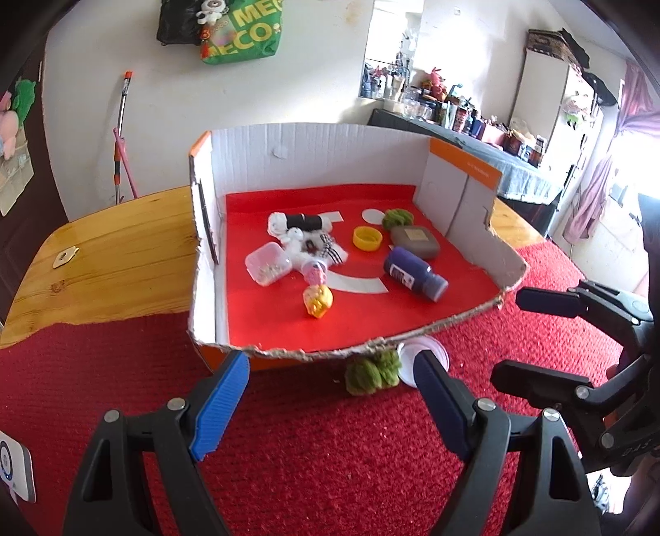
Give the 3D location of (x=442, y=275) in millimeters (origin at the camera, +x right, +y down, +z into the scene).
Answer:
(113, -11, 238)

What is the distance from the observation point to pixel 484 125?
1.04 meters

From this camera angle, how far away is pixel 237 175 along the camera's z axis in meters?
0.25

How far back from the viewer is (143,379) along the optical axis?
137 millimetres

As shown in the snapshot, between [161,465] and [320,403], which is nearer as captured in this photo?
[161,465]

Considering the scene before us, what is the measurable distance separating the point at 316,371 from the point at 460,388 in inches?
4.15

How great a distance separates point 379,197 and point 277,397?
0.28 m

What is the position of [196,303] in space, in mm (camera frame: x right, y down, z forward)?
(-77, 10, 130)

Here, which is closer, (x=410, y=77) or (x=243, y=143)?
(x=243, y=143)

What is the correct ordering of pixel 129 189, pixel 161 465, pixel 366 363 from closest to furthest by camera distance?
pixel 161 465
pixel 366 363
pixel 129 189

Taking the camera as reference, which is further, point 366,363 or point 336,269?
point 336,269

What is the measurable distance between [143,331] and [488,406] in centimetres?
22.8

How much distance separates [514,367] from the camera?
0.290 ft

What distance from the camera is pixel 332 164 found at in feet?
0.92

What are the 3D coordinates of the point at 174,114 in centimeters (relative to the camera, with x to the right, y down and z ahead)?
(-73.6, -81.0, 81.1)

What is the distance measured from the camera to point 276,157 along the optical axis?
255mm

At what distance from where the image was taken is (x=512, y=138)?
107.7 cm

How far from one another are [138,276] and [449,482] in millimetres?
322

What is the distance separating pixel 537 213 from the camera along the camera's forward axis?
1225mm

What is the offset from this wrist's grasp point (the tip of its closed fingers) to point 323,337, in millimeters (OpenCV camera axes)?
(-5, 1, 45)

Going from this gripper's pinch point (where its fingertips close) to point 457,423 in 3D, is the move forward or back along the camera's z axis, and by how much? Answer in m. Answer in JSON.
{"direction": "back", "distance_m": 0.065}

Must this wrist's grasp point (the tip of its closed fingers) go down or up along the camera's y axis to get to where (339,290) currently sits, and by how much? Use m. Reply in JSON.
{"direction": "up", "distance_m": 0.031}

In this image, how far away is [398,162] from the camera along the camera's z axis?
299 millimetres

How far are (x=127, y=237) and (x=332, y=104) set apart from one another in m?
1.22

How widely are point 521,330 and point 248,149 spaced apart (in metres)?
0.35

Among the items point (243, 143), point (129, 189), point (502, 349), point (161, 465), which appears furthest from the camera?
point (129, 189)

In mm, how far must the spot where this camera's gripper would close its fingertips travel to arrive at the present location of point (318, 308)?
49
